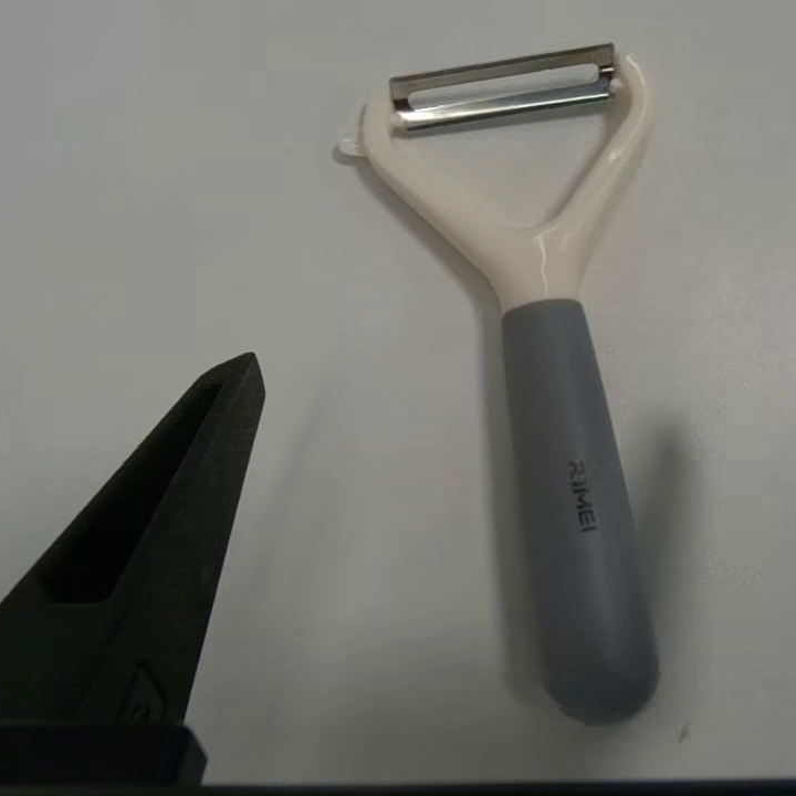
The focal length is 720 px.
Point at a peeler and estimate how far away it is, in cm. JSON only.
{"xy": [574, 504], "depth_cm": 14.4}
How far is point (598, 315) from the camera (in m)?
0.171
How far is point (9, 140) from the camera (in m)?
0.173
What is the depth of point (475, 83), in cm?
17.6
